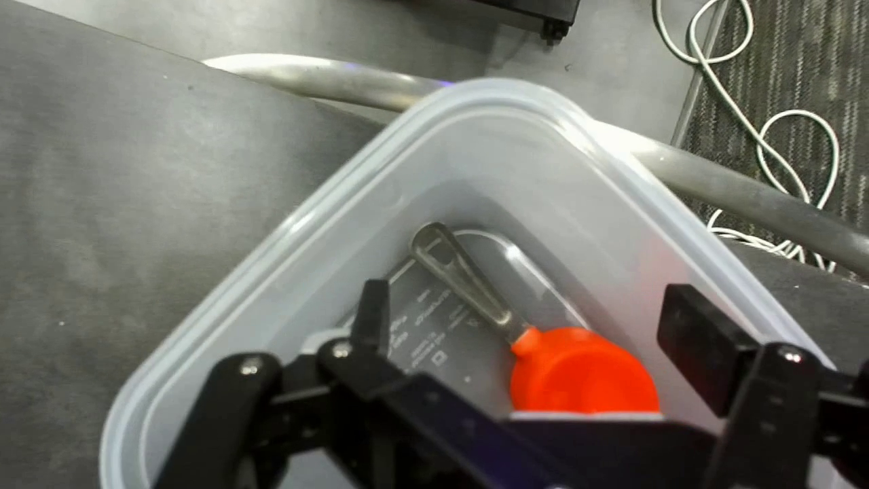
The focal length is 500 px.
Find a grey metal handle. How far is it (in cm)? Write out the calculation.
Position in the image: (468, 282)
Opposite edges: (418, 231), (522, 335)
Size in pixels = √((522 − 418)² + (335 − 231)²) = 147 px
Real size ≈ 6.4 cm
Depth = focal length × real size / size in pixels = 500 × 6.4 / 147 = 21.8 cm
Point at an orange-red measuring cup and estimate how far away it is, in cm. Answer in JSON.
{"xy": [584, 374], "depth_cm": 19.7}
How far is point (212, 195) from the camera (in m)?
0.227
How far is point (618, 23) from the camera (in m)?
1.086
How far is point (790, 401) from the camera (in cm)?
9.1
